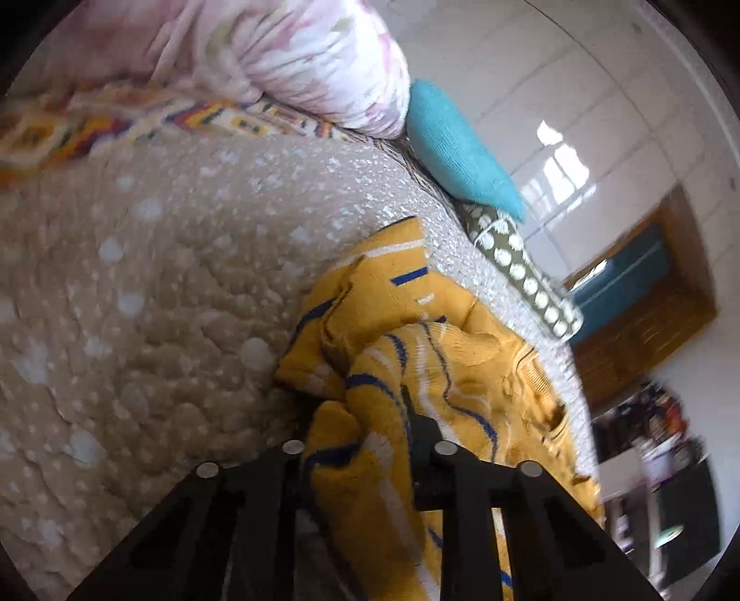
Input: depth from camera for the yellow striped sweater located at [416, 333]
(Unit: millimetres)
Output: about 117 millimetres
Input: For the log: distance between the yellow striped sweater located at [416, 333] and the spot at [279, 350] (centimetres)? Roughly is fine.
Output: about 6 centimetres
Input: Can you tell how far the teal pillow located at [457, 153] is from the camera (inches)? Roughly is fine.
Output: about 20 inches
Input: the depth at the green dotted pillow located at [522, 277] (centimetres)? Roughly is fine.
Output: about 56 centimetres
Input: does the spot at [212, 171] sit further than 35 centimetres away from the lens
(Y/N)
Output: N
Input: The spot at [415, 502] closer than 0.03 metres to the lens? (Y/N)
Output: N
